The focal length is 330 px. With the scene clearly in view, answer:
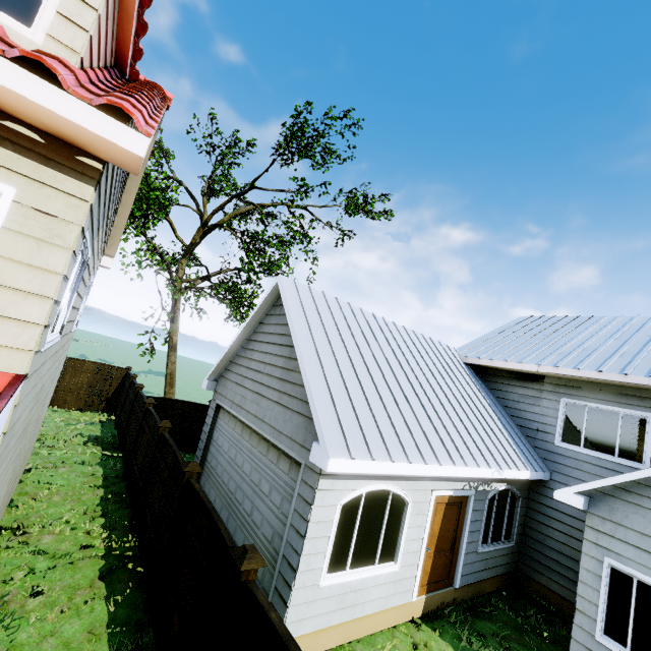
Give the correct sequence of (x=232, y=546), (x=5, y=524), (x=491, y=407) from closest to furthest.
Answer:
1. (x=232, y=546)
2. (x=5, y=524)
3. (x=491, y=407)

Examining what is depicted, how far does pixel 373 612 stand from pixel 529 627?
4466 mm

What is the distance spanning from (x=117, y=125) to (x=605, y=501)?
9.45 metres

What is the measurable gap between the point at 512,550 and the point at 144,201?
16.3m

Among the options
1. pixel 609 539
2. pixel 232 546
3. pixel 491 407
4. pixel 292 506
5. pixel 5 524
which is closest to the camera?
pixel 232 546

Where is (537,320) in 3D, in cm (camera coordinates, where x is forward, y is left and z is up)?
(1481, -965, 21)

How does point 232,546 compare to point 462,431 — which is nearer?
point 232,546

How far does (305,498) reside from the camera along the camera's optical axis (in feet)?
17.8

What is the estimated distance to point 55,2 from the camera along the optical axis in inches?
118

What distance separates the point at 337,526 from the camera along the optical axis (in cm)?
563

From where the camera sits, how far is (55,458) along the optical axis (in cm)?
1012

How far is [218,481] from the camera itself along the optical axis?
853 cm

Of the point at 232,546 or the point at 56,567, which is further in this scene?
the point at 56,567

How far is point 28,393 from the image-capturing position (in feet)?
12.0

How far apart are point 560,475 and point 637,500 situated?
3.68m

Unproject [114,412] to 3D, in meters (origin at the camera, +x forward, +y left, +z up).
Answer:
(16.41, 10.64, -4.38)

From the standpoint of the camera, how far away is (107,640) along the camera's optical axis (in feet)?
15.8

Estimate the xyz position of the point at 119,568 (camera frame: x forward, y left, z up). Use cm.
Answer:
(627, 397, -468)

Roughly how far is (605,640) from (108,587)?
8812 mm

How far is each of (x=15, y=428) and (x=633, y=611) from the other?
9.65 metres

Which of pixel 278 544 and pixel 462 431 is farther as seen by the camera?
pixel 462 431

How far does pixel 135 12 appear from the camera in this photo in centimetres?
392

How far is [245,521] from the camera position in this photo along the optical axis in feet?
22.8
